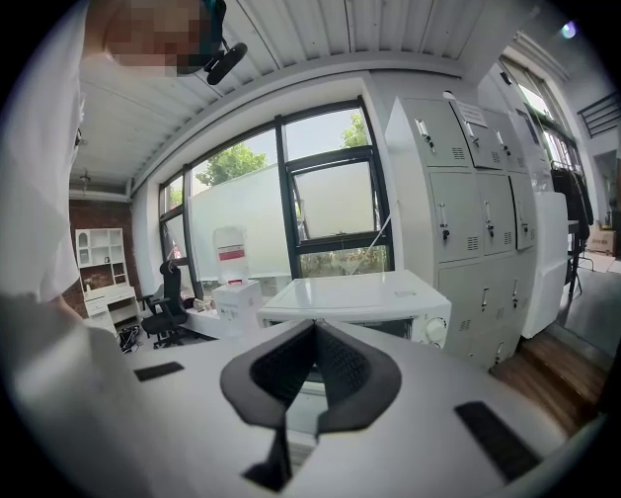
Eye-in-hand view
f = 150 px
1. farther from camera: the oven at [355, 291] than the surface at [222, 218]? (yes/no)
no
